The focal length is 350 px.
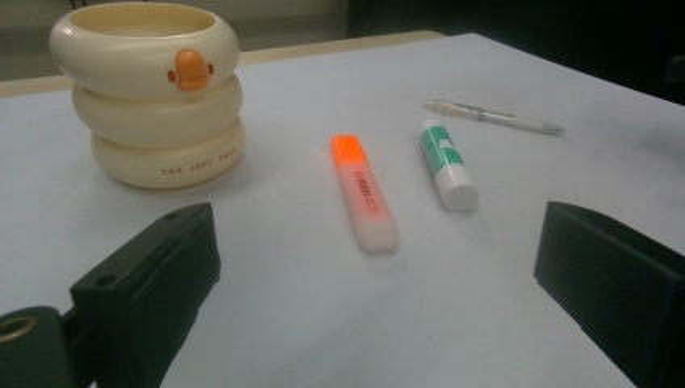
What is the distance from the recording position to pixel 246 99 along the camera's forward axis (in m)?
0.358

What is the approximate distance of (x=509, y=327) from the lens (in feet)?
0.615

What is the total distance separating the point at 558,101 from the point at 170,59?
0.450 m

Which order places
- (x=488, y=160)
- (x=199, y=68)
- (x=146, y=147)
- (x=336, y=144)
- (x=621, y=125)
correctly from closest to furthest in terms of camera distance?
(x=199, y=68) < (x=146, y=147) < (x=336, y=144) < (x=488, y=160) < (x=621, y=125)

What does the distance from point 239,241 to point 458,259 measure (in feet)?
0.448

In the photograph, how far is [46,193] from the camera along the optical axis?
230 millimetres

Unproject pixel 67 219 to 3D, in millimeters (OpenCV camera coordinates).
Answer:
(-171, 15, 215)

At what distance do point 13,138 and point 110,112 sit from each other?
142 mm

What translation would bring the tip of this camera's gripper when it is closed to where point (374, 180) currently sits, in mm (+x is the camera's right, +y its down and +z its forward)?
(13, -18, 144)

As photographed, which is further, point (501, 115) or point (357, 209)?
point (501, 115)

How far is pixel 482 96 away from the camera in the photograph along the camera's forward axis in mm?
429

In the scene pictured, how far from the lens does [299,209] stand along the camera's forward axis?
242mm

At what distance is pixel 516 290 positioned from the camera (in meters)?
0.207

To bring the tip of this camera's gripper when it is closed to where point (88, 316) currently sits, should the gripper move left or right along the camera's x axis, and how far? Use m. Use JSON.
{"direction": "left", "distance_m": 0.052}

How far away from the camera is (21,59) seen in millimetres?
1086

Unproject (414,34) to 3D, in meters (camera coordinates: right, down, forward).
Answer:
(0.141, -0.314, 0.689)

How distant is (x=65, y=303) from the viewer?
0.573 feet

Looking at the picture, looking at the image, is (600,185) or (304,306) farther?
(600,185)

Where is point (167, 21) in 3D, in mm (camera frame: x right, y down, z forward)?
(-124, -121, 245)

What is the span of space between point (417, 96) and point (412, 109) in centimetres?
3.5

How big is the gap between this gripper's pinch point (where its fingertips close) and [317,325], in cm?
9.1

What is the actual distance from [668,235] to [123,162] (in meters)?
0.387

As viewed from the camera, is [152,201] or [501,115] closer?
[152,201]

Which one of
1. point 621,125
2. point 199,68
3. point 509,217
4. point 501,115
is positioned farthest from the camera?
point 621,125

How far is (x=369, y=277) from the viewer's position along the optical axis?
20.4 centimetres

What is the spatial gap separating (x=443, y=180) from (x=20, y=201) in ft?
0.926

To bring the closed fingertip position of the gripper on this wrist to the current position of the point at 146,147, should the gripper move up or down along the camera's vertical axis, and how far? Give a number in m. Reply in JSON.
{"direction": "up", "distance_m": 0.036}
